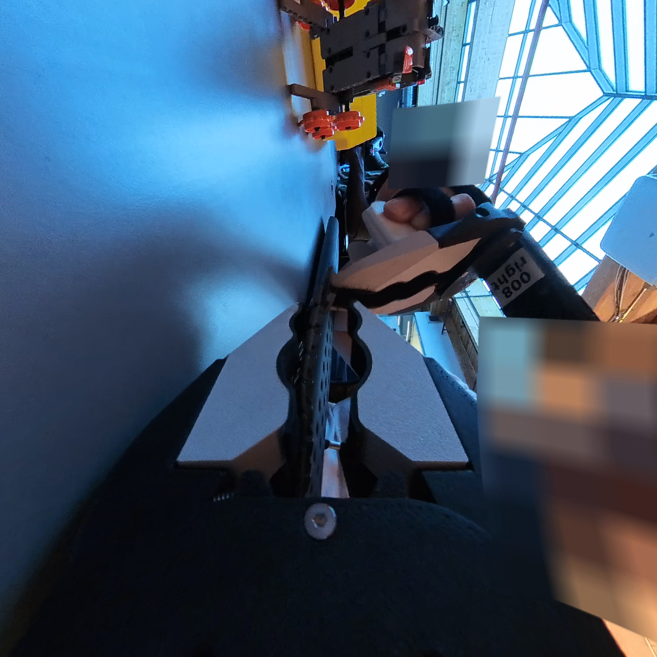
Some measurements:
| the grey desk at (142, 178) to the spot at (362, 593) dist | 0.12 m |
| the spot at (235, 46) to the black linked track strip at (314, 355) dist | 0.18 m |
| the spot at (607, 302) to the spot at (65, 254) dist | 3.62 m |
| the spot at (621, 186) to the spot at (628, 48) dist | 2.03 m |
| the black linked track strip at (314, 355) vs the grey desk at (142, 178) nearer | the grey desk |
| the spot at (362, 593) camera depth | 0.04 m |
